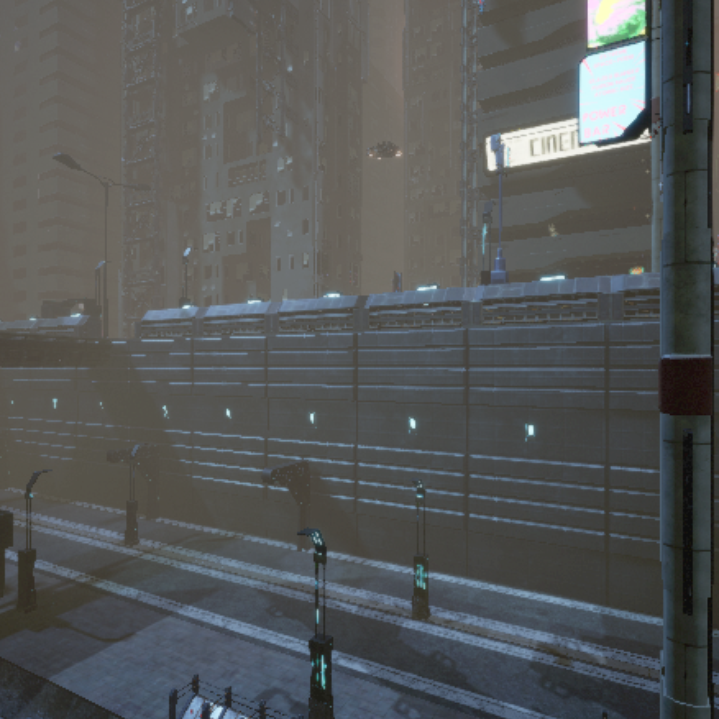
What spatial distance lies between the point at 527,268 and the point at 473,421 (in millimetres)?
14650

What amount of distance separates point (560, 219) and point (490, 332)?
1527 centimetres

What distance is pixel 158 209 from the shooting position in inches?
2063

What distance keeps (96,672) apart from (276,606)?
717 centimetres

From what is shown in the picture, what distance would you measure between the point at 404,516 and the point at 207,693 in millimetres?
12895

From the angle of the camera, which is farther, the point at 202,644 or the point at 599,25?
the point at 202,644

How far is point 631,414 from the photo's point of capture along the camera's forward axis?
72.5 ft

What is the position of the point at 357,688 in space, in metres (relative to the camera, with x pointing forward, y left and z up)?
(16.27, 0.09, -10.32)

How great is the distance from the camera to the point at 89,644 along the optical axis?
18.6 meters

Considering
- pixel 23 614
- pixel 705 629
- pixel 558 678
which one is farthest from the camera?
pixel 23 614

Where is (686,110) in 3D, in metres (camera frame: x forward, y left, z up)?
(9.96, -6.05, 4.59)

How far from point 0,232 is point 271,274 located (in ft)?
152

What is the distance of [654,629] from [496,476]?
8.16m

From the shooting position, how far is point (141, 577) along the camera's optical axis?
24.8 meters

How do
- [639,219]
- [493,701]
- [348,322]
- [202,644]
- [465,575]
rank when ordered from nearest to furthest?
[493,701], [202,644], [465,575], [348,322], [639,219]

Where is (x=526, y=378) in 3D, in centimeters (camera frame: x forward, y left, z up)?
(2386, -748, -88)

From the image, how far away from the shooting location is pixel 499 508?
2428 centimetres

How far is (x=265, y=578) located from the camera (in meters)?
24.7

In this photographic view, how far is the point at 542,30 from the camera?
3513 centimetres

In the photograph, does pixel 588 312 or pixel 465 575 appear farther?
pixel 465 575

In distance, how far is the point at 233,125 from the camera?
52875mm

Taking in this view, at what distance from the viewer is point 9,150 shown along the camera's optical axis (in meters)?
69.2
